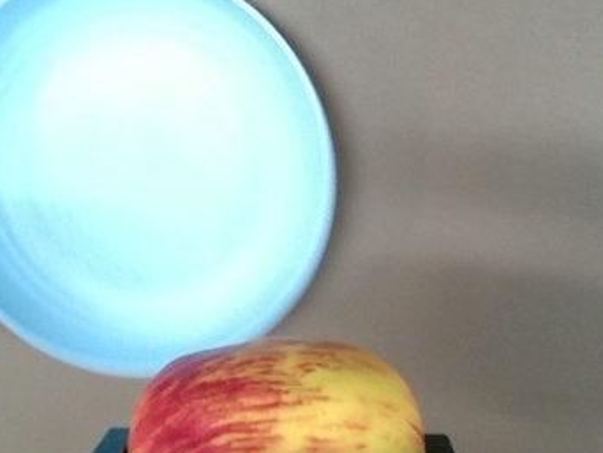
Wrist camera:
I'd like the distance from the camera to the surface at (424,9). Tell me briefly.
12.7 inches or so.

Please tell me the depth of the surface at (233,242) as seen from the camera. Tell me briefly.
Estimated at 13.6 inches.

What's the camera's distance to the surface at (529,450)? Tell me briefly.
About 14.2 inches from the camera.

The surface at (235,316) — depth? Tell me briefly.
Maybe 13.6 inches.

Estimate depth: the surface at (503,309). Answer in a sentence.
The camera is 13.7 inches from the surface at (503,309).

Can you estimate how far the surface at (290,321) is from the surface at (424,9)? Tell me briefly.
Close to 6.7 inches.

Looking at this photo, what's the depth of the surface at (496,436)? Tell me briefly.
14.2 inches, roughly.

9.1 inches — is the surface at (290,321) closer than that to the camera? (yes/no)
No.

